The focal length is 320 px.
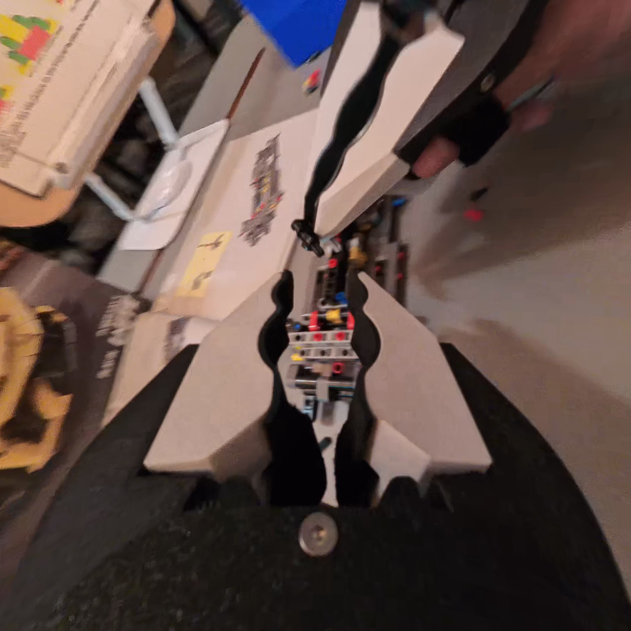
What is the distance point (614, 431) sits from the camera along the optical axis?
132 millimetres

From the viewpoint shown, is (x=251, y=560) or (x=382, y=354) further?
(x=382, y=354)

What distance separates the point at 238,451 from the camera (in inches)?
2.62

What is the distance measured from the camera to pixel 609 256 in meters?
0.15

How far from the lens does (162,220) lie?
0.48m

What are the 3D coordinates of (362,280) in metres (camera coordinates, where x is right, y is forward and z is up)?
(0.019, 0.124, 0.014)

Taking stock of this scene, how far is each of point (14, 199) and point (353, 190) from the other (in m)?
0.37

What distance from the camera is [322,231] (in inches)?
6.61

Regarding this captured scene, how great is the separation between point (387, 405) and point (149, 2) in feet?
1.74

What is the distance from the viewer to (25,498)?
0.30 m

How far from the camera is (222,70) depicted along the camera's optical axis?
0.59m

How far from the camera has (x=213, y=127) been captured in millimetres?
507

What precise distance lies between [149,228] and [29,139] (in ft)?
0.57

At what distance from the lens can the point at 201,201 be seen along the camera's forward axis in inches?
17.30

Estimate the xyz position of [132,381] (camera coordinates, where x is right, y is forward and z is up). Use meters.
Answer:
(-0.193, 0.342, -0.069)

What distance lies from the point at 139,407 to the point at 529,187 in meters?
0.23

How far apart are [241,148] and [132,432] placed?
0.43 metres

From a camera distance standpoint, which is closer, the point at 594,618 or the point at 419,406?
the point at 594,618

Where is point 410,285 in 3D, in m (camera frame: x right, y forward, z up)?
(0.064, 0.211, 0.020)

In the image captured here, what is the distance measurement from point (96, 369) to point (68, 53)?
33.5 cm
